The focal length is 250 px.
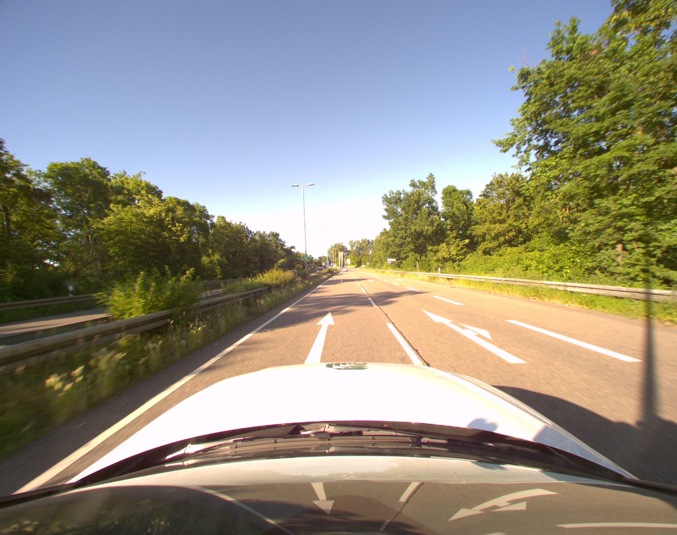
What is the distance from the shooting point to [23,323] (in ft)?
32.1

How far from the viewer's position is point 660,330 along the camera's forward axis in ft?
18.3

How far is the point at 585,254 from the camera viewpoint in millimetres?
11233

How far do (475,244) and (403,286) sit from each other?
30002mm

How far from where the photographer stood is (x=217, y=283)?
26.8 m

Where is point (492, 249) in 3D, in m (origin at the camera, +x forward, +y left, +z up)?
(38.17, -22.53, 2.39)

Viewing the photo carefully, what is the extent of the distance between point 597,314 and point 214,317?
10824 mm

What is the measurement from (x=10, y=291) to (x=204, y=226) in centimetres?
3934

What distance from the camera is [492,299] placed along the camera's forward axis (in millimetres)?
11029

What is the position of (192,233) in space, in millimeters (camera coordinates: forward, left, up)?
(27615, 16440, 3534)

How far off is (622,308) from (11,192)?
54818 mm

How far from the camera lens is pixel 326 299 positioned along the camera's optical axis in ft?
40.1

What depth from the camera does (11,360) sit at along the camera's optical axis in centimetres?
283

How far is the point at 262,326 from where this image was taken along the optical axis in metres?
6.71

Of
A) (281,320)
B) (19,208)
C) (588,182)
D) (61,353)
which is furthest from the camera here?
(19,208)

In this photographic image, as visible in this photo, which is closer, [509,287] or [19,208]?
[509,287]

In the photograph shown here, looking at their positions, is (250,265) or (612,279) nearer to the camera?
(612,279)

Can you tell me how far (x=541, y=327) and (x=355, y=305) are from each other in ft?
19.6

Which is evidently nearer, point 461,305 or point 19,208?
point 461,305

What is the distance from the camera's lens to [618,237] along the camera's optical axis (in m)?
8.65

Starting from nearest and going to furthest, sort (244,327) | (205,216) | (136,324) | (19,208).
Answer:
(136,324)
(244,327)
(19,208)
(205,216)

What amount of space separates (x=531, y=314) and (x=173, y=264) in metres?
29.0

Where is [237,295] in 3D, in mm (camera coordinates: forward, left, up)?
(8572, 3574, -991)
